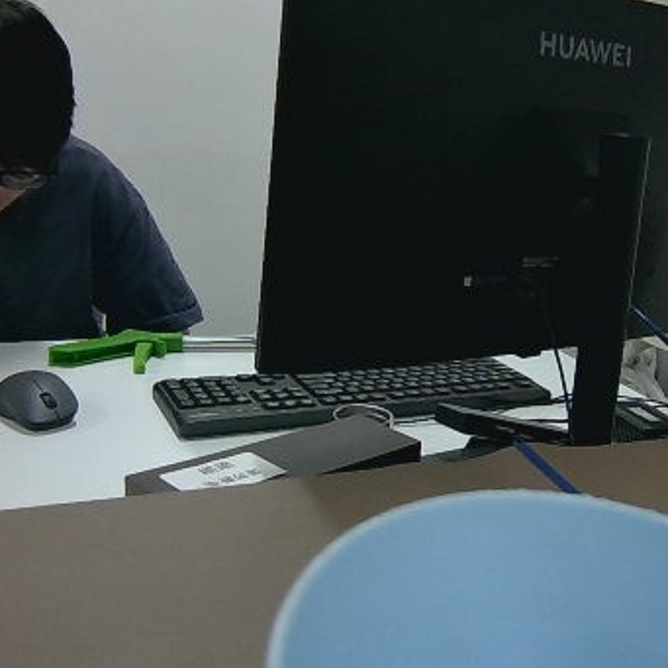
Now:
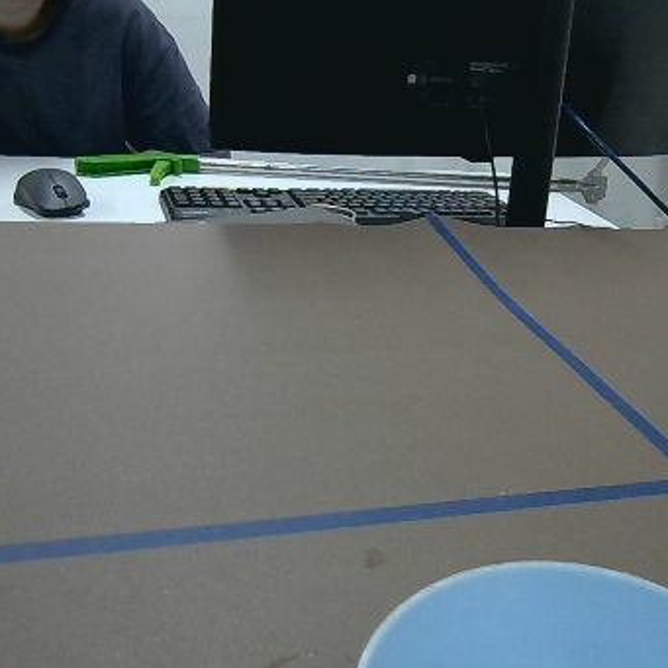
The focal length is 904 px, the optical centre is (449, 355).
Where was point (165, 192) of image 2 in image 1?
[161, 388]
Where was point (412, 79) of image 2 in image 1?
[468, 281]
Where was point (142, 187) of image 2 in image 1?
[126, 376]
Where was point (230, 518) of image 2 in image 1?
out of view
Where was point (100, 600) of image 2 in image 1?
out of view
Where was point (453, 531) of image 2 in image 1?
out of view
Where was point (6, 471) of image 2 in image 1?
out of view
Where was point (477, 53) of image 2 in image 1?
[530, 247]
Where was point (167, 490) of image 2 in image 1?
out of view
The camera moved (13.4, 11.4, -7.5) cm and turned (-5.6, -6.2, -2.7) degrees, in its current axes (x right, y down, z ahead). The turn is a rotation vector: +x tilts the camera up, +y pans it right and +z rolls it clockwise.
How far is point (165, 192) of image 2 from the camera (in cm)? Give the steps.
Same point in image 1: (161, 388)
Lens distortion: small
With the camera's turn undone = (161, 388) rotated by (5.6, 6.2, 2.7) degrees = (266, 289)
Disparity in x = 266 − 165 = 101 px
Pixels from centre = 266 − 449 = -183 px
Depth = (focal length × move right − pixels from centre × move ahead) / disparity = (904 × 13.4 − (-183) × (-7.5)) / 101 = (12113.6 − 1372.5) / 101 = 10741.1 / 101 = 106.3 cm
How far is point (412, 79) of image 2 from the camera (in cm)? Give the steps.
Same point in image 1: (468, 281)
Lens distortion: small
With the camera's turn undone = (468, 281) rotated by (5.6, 6.2, 2.7) degrees = (573, 193)
Disparity in x = 573 − 412 = 161 px
Pixels from centre = 573 − 449 = 124 px
Depth = (focal length × move right − pixels from centre × move ahead) / disparity = (904 × 13.4 − 124 × (-7.5)) / 161 = (12113.6 − (-930)) / 161 = 13043.6 / 161 = 81.0 cm
